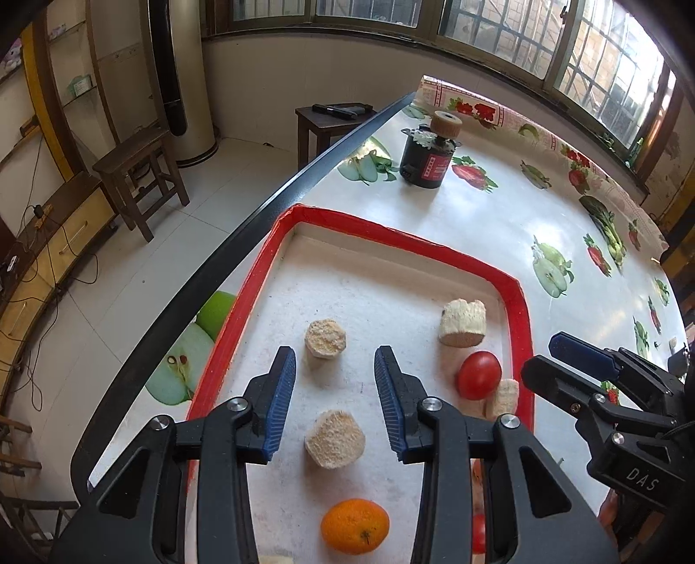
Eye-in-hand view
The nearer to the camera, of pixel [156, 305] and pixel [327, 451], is pixel [327, 451].
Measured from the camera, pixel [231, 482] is forty-seven millimetres away.
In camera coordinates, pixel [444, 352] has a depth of one hundred seventy-eight millimetres.
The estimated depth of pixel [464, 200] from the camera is two hundred ninety-three millimetres.
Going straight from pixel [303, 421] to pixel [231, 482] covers one hundred millimetres.
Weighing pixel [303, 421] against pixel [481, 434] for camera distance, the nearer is pixel [481, 434].
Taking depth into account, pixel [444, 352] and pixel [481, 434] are one hundred seventeen millimetres apart.
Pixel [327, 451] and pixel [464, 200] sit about three hundred eight millimetres from each other.
